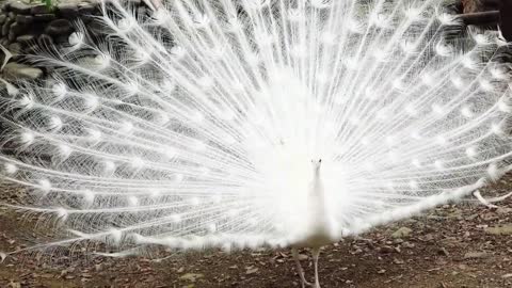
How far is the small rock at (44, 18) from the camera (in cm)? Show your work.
Opposite edges: (33, 17), (56, 17)
Real size ≈ 19.8 cm
Size in the image = 56 - 33 = 23 px
Focal length ≈ 700 px
Distance = focal length * real size / size in the image = 700 * 19.8 / 23 = 602.6 cm
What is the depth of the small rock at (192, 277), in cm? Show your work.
Opposite edges: (178, 277), (201, 277)
Real size ≈ 14.3 cm
Size in the image = 201 - 178 = 23 px
Distance = focal length * real size / size in the image = 700 * 14.3 / 23 = 435.2 cm
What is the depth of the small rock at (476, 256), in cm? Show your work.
Opposite edges: (463, 256), (489, 254)
Real size ≈ 15.7 cm
Size in the image = sqrt((489 - 463)^2 + (256 - 254)^2) = 26 px
Distance = focal length * real size / size in the image = 700 * 15.7 / 26 = 422.7 cm
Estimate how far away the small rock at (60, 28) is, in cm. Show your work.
Opposite edges: (44, 29), (73, 26)
Real size ≈ 24.8 cm
Size in the image = sqrt((73 - 44)^2 + (29 - 26)^2) = 29 px
Distance = focal length * real size / size in the image = 700 * 24.8 / 29 = 598.6 cm
